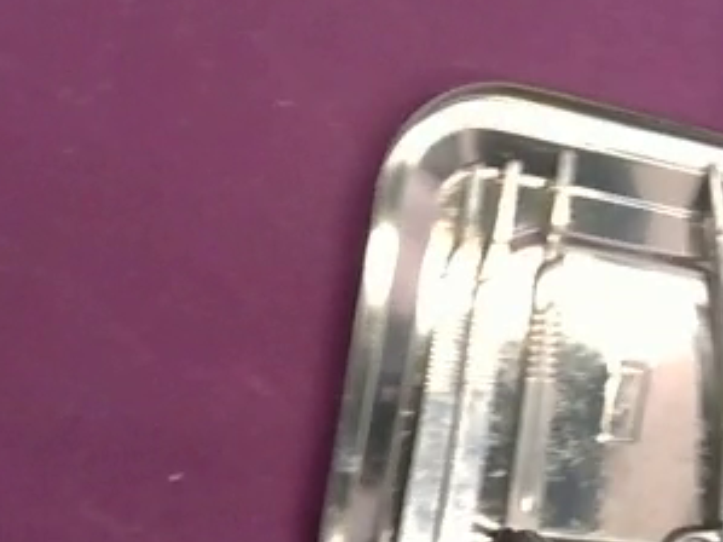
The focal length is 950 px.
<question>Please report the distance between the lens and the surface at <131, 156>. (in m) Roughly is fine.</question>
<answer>0.25 m.</answer>
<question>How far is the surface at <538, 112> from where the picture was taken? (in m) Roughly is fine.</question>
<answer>0.28 m.</answer>
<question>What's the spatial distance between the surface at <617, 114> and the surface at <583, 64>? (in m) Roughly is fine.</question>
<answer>0.02 m.</answer>
